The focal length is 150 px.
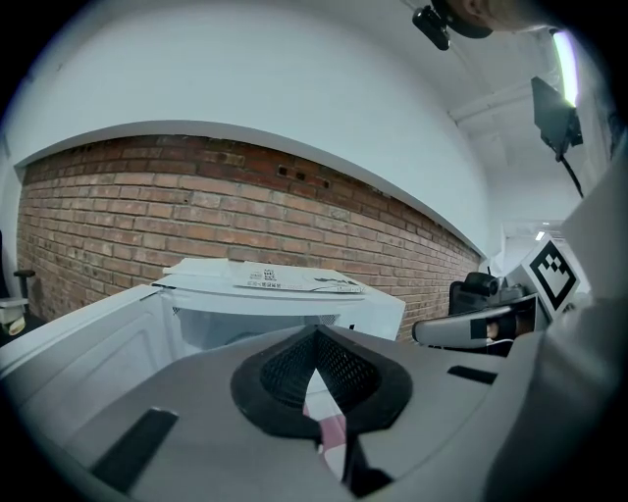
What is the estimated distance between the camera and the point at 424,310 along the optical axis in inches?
39.56

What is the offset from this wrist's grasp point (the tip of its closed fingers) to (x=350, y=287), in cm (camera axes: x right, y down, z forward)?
(6.2, 1.6, 16.6)

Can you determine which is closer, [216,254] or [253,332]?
[253,332]

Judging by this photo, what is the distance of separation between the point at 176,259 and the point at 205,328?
11.62 inches

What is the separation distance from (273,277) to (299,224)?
0.365m

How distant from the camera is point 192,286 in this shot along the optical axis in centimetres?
17.5

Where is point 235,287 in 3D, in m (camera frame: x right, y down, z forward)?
(-0.117, 0.054, 0.203)

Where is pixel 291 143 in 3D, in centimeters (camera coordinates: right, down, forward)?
(-7.7, -37.2, 43.9)

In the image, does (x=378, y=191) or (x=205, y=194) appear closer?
(x=205, y=194)

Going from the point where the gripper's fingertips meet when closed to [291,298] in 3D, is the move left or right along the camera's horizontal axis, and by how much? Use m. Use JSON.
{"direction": "left", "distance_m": 0.043}

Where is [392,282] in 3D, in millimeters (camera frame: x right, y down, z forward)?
(472, 188, 820)

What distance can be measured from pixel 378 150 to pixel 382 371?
73.4 centimetres

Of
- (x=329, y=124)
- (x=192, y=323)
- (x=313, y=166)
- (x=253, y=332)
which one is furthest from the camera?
(x=313, y=166)

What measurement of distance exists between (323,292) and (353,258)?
48.0 centimetres

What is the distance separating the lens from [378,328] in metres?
0.249

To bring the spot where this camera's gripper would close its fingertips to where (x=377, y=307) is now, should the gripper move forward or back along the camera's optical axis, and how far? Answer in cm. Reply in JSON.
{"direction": "forward", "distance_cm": 13.6}

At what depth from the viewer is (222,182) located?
0.471m

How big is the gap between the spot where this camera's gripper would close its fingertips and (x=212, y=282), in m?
0.189

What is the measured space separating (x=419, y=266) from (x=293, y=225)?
917 mm

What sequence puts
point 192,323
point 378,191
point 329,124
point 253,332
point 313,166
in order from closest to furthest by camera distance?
point 192,323 → point 253,332 → point 329,124 → point 313,166 → point 378,191

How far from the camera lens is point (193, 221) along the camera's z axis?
1.467 feet

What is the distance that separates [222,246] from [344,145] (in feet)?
1.938

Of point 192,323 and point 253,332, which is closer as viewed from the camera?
point 192,323

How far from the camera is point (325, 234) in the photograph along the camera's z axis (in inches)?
25.03

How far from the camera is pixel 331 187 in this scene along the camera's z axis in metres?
0.628

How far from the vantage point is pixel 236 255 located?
51.3 centimetres

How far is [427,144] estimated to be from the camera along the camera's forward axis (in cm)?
67.5
